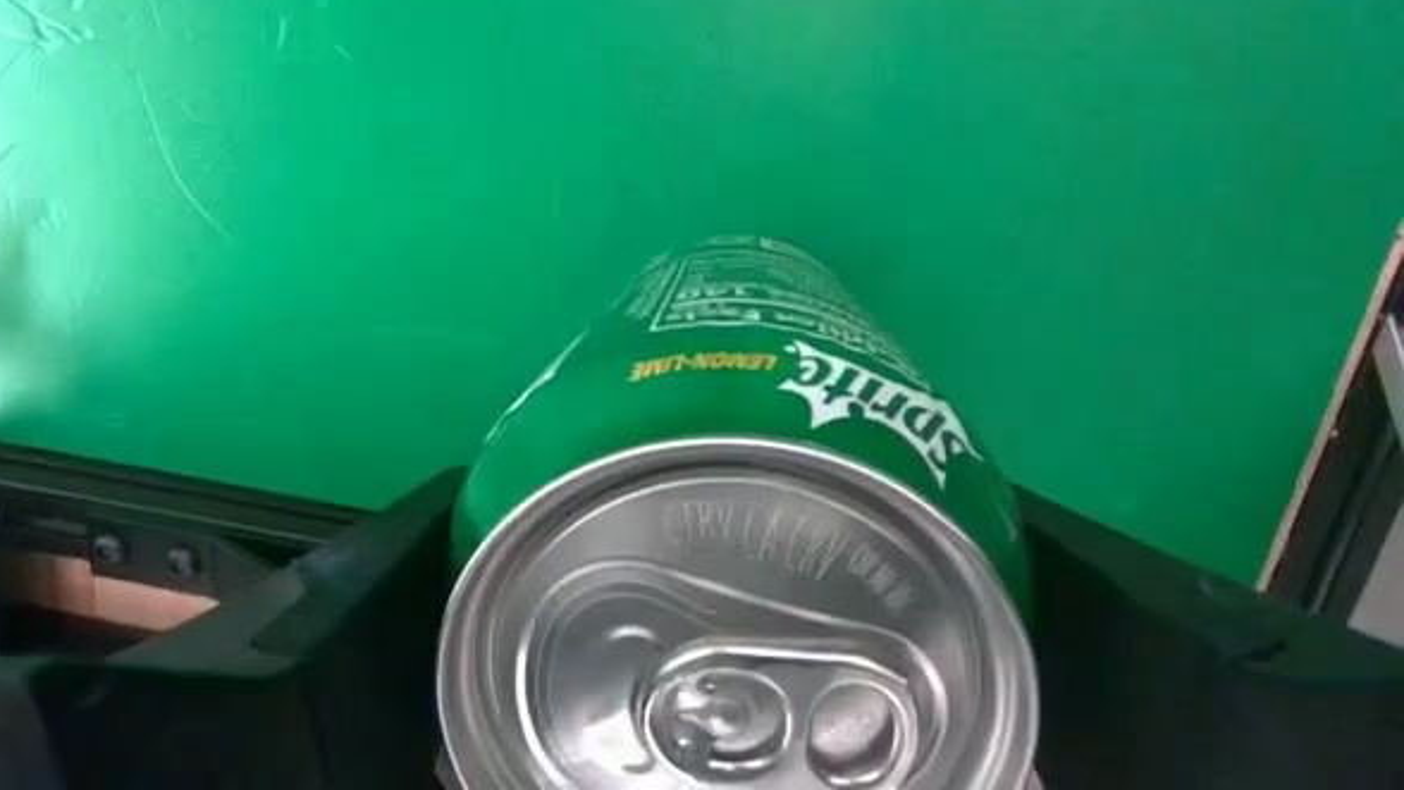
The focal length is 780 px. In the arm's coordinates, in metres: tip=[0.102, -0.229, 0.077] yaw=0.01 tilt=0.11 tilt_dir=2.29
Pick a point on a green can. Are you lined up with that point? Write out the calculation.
Green can: at (741, 576)
Where the gripper would land: (718, 502)
Offset right in the image ≈ 0.001 m
Offset up in the image ≈ 0.011 m (measured parallel to the ground, though from here the point appears below the landing spot)
Image right, in the arm's axes = (cos(yaw), sin(yaw)) = (cos(0.01), sin(0.01)) = (1.000, 0.010)
Image up, in the arm's axes = (-sin(yaw), cos(yaw)) = (-0.010, 1.000)
Move = offset right · image right + offset up · image up = 0.001 · (1.000, 0.010) + 0.011 · (-0.010, 1.000) = (0.001, 0.011) m
New position = tip + move = (0.102, -0.229) + (0.001, 0.011) = (0.103, -0.218) m
Distance to move = √(0.001² + 0.011²) = 0.011 m
Lined up (within 0.02 m)? 0.011 < 0.02, so yes
